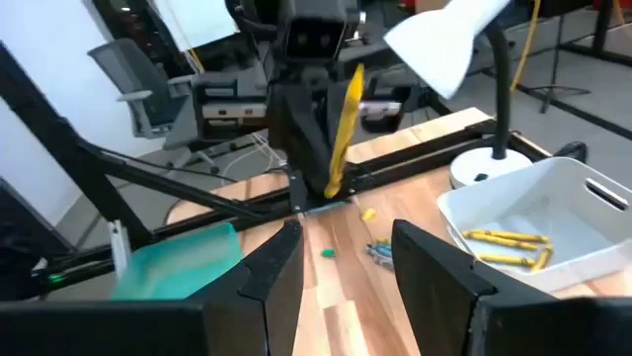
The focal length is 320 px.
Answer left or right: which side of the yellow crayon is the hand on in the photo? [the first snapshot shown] Left
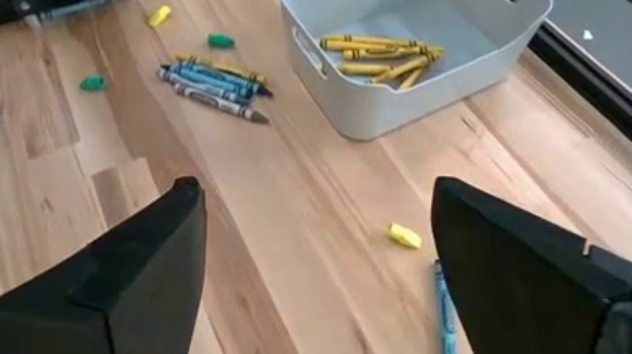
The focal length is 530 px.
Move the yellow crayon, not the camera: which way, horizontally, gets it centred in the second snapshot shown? Right
